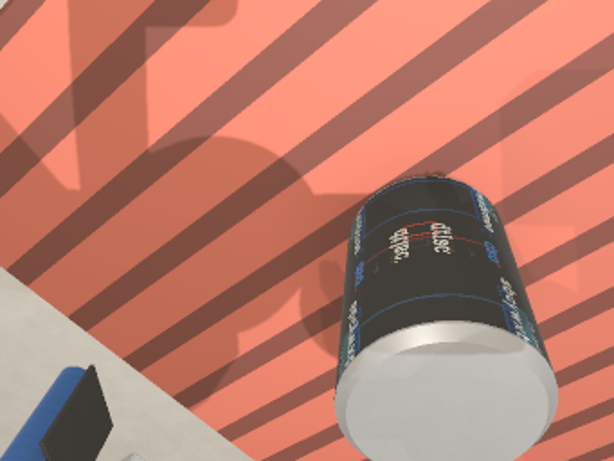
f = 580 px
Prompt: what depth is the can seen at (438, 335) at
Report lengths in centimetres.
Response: 16.6 centimetres

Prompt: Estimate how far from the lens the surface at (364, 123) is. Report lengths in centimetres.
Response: 25.0 centimetres

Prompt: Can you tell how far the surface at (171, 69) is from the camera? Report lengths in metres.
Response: 0.249 metres

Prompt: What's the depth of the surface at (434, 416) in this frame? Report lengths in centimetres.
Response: 18.1 centimetres

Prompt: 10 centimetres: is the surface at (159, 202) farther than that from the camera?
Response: yes

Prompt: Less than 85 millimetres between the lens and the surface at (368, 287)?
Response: no

